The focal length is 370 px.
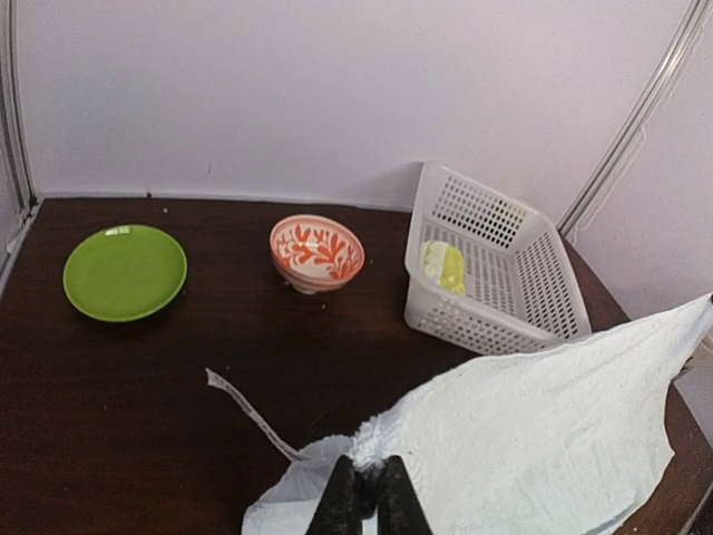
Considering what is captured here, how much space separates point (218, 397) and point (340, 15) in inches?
19.25

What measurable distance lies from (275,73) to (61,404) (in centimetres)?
47.2

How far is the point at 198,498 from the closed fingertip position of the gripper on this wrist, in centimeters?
24.7

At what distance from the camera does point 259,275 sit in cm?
45.2

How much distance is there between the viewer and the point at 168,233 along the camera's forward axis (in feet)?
1.48

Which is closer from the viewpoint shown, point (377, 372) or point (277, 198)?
point (377, 372)

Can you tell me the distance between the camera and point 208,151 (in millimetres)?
503

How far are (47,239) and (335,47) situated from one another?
47.1cm

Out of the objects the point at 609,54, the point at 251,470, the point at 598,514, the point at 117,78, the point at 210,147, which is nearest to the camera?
the point at 251,470

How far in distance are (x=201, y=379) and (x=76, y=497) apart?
6.58 inches

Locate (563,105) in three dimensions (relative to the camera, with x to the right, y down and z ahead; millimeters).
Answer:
(403, -354, 638)

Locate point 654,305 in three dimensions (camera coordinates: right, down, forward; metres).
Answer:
(0.684, 0.064, 0.707)

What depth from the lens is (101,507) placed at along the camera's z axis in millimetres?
212

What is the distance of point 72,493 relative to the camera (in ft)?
0.68

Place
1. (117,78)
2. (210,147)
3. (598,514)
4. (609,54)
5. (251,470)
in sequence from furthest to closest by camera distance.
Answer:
(609,54) → (210,147) → (117,78) → (598,514) → (251,470)

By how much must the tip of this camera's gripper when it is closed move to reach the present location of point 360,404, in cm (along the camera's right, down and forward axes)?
(-0.7, 7.6, 27.9)

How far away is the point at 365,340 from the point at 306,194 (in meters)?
0.30

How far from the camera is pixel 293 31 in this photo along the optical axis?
1.374 ft

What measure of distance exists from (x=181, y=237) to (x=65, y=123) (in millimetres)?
252

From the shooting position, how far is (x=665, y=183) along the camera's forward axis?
2.191 ft

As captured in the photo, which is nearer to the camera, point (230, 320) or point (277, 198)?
point (230, 320)

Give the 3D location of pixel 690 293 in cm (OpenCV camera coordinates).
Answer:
(72.6, 3.3, 62.2)

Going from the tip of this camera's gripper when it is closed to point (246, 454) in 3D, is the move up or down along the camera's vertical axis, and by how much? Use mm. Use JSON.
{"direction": "down", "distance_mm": 102}

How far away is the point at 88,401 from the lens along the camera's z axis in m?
0.27

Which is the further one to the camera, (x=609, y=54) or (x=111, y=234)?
(x=609, y=54)

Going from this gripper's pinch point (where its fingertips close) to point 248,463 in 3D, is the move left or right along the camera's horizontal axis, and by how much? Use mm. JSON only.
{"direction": "left", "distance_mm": 103}

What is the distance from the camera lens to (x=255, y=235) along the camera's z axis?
502 mm
